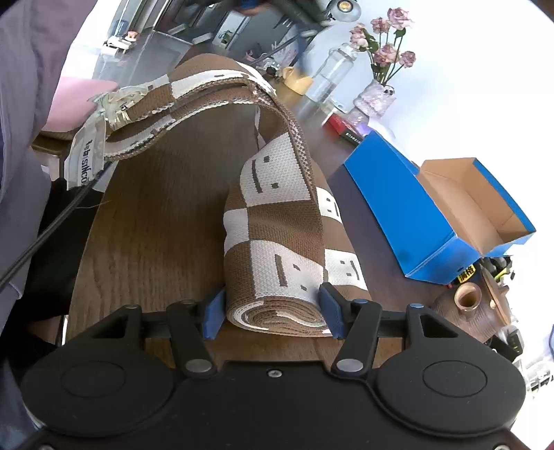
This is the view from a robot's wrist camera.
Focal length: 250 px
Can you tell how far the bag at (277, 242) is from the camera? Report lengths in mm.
134
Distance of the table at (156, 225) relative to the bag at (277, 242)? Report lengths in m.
0.082
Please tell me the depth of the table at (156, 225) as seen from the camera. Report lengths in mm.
156
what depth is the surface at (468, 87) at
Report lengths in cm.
56.9
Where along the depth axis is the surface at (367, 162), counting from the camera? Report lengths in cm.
42.8
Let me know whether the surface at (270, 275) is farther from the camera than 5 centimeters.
yes
